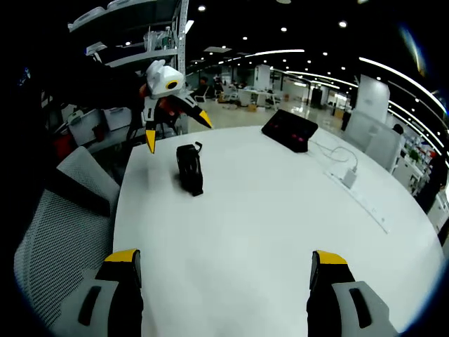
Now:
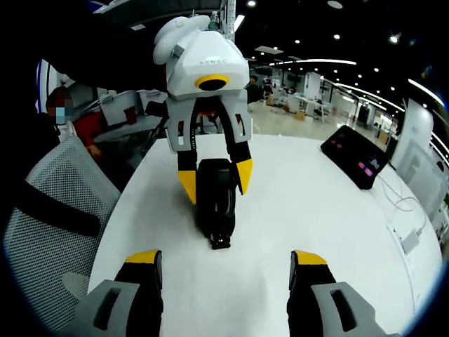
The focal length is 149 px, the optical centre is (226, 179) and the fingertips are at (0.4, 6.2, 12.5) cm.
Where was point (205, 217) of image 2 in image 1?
[187, 178]
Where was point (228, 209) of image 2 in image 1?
[197, 169]
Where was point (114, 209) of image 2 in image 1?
[118, 203]
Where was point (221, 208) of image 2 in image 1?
[193, 168]
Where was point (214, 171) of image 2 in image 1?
[186, 150]
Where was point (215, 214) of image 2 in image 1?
[191, 173]
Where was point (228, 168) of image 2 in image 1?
[193, 147]
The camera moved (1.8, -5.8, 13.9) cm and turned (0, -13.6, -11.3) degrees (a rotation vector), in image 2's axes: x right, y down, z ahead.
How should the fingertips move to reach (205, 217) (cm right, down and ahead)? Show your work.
In image 1: (187, 178)
Lens distortion: small
Without the rotation = (187, 178) rotated by (0, 13.6, 11.3) degrees = (224, 174)
Shift in y = 174 - 217 = -43 px
Pixels from centre = 174 - 179 = -5 px
Depth = (focal length · move down - pixels from centre · move ahead) / shift = (149 · (-5.8) - (-5) · 13.9) / (-43) = (-864.2 - (-69.5)) / (-43) = -794.7 / (-43) = 18.5 cm
Right of the camera ≈ -2.7 cm
Down from the camera ≈ 4.9 cm
Offset = (right, down, depth) - fingertips = (-2.7, 4.9, 18.5) - (0.4, 6.2, 12.5) = (-3.1, -1.3, 6.0) cm
Between the fingers? no
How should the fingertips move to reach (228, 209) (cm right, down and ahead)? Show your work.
In image 1: (197, 169)
Lens distortion: small
Without the rotation = (197, 169) rotated by (0, 13.6, 11.3) degrees = (235, 167)
Shift in y = 167 - 209 = -42 px
Pixels from centre = 167 - 179 = -12 px
Depth = (focal length · move down - pixels from centre · move ahead) / shift = (149 · (-5.8) - (-12) · 13.9) / (-42) = (-864.2 - (-166.8)) / (-42) = -697.4 / (-42) = 16.6 cm
Right of the camera = (x - centre x) · depth / focal length = (228 - 226) · 16.6 / 149 = 0.2 cm
Down from the camera = (y - centre y) · depth / focal length = (209 - 179) · 16.6 / 149 = 3.3 cm
Offset = (right, down, depth) - fingertips = (0.2, 3.3, 16.6) - (0.4, 6.2, 12.5) = (-0.2, -2.9, 4.1) cm
Between the fingers? no
